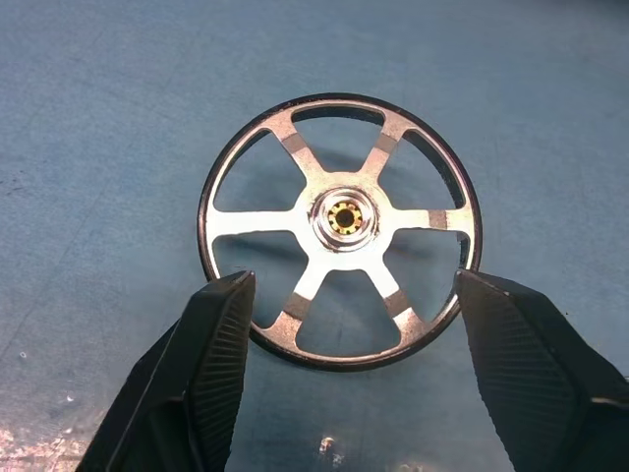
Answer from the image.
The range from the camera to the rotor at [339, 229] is 12.3 centimetres.
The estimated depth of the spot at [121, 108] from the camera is 17.8 centimetres.
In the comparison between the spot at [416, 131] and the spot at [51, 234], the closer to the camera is the spot at [416, 131].
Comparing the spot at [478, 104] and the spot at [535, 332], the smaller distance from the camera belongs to the spot at [535, 332].
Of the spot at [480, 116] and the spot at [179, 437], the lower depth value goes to the spot at [179, 437].
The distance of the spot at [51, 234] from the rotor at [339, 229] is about 10.7 centimetres.
